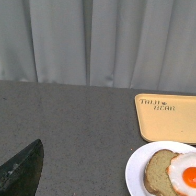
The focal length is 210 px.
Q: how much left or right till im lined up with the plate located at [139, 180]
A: right 45 mm
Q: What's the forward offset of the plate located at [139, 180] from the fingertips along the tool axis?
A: 192 mm
